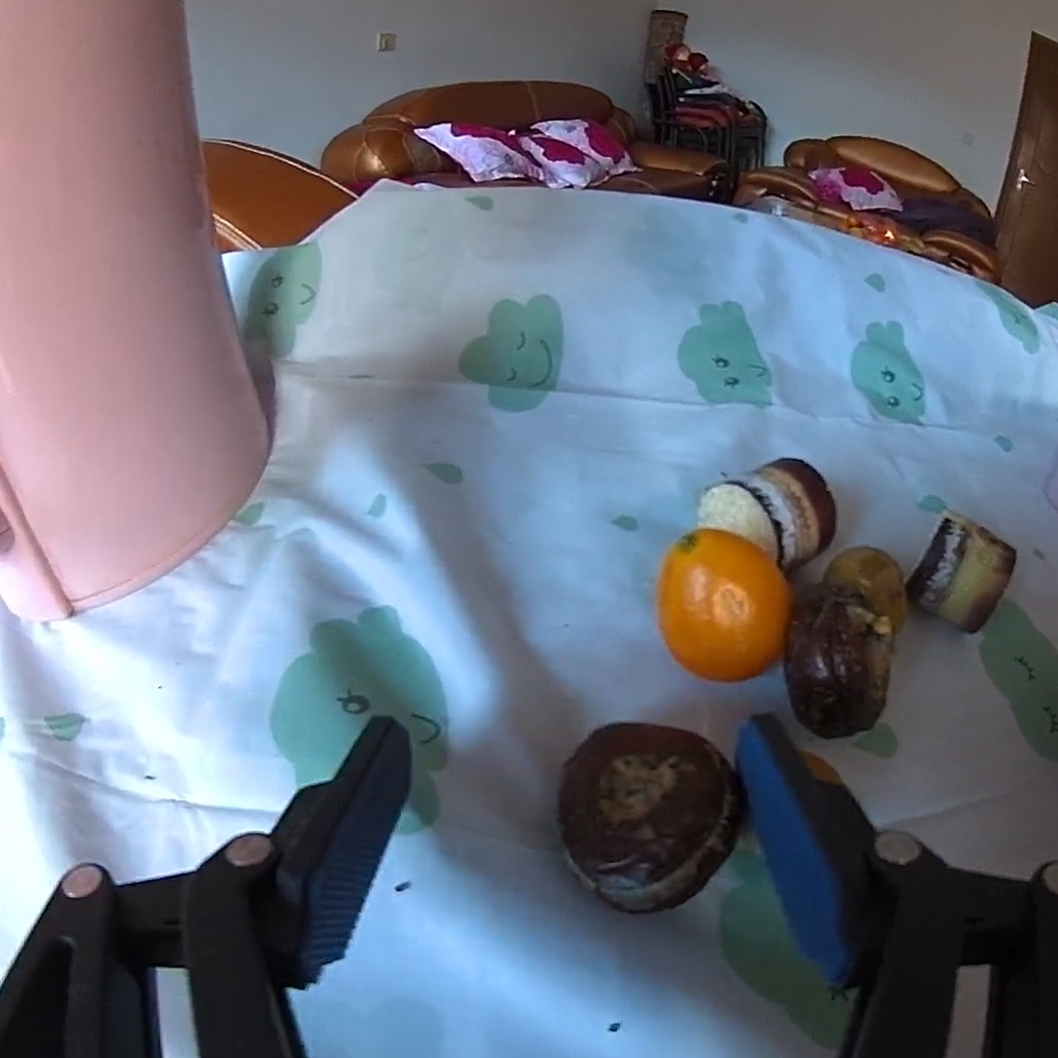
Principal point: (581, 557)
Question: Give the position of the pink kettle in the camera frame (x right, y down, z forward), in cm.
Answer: -13.8, -5.8, 11.7

